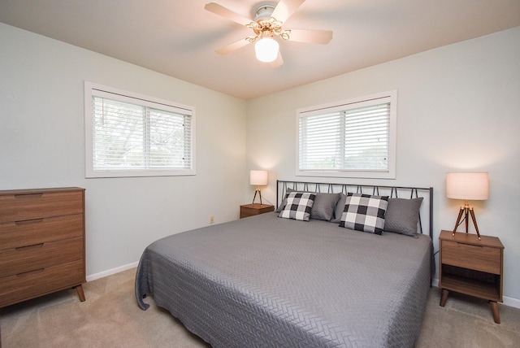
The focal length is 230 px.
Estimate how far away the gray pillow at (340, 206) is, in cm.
283.9
